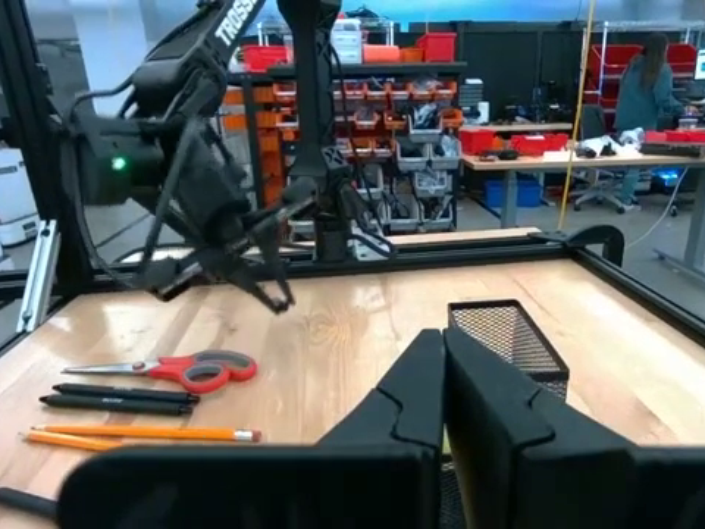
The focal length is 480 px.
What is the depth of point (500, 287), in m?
0.639
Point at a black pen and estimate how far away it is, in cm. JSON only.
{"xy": [62, 401], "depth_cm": 40.9}
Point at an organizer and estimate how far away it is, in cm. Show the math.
Pixel: (497, 322)
Edges: (468, 303), (567, 368)
Span in pixels = sqrt((567 - 468)**2 + (368 - 303)**2) = 118 px
Real span ~ 8.4 cm
Distance from the camera = focal length * real span / span in pixels = 480 * 8.4 / 118 = 34.2 cm
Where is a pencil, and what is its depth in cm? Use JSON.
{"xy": [200, 434], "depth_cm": 36.9}
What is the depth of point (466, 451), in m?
0.081
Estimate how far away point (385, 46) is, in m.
2.164
